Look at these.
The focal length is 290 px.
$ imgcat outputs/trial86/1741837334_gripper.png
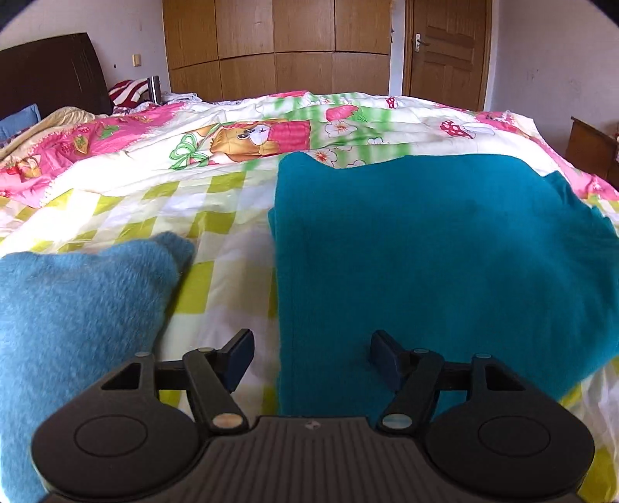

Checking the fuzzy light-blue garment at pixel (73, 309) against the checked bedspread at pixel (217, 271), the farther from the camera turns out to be the checked bedspread.
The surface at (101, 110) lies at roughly 886 mm from the camera.
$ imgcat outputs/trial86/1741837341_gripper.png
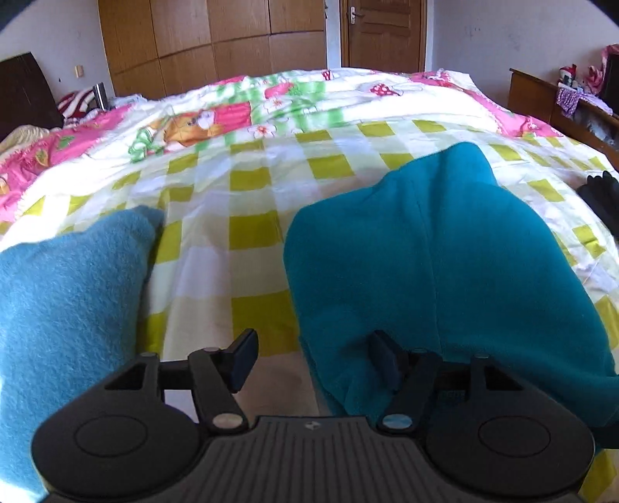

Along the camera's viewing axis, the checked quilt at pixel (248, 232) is 279 mm out.
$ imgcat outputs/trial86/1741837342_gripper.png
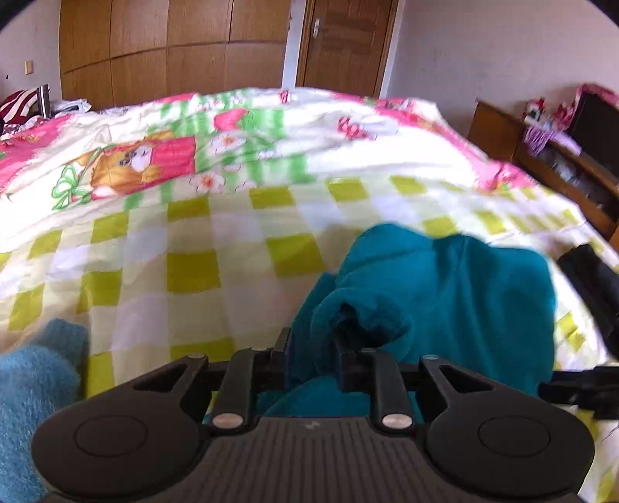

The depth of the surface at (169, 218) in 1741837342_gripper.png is 316 mm.
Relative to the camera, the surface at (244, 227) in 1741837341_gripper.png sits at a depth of 286 mm.
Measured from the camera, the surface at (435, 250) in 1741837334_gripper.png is 204 mm away.
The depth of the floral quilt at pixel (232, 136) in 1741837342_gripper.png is 444 mm.
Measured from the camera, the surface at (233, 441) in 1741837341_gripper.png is 52 mm away.
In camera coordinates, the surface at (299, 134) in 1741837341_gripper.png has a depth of 446 mm.
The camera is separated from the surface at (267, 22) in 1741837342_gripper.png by 1377 mm.
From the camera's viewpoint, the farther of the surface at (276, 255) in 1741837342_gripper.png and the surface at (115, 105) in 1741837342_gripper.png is the surface at (115, 105) in 1741837342_gripper.png.
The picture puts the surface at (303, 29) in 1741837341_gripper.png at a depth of 1516 mm.
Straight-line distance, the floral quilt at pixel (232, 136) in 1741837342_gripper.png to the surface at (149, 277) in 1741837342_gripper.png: 305 mm.
